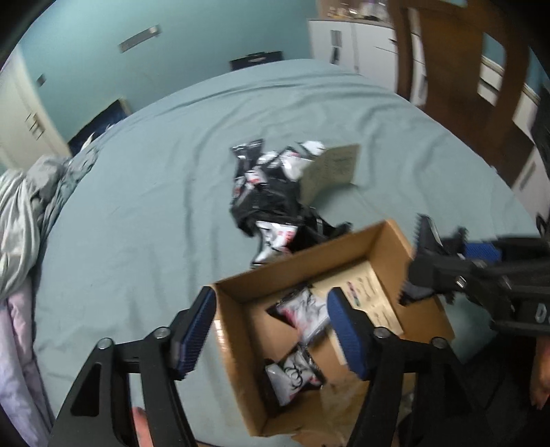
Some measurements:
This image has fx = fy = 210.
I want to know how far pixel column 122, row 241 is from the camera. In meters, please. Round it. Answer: Around 0.30 m
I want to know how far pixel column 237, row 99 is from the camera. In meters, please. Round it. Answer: Around 0.51 m
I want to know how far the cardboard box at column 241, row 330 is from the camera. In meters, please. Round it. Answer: Around 0.18 m
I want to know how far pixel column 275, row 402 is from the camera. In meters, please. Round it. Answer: Around 0.15 m
